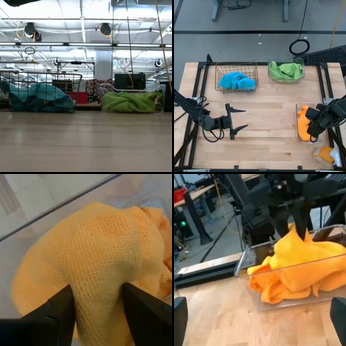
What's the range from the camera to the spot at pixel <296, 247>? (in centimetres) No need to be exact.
45 centimetres
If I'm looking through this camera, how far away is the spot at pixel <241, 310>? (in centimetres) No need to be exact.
53 centimetres
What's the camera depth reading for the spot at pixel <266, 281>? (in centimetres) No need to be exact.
47 centimetres
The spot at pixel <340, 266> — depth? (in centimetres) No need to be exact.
43 centimetres
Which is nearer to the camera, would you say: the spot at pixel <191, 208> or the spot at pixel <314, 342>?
The spot at pixel <314, 342>
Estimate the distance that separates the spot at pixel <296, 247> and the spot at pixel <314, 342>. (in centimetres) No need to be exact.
18 centimetres
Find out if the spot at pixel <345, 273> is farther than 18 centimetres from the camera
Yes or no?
Yes
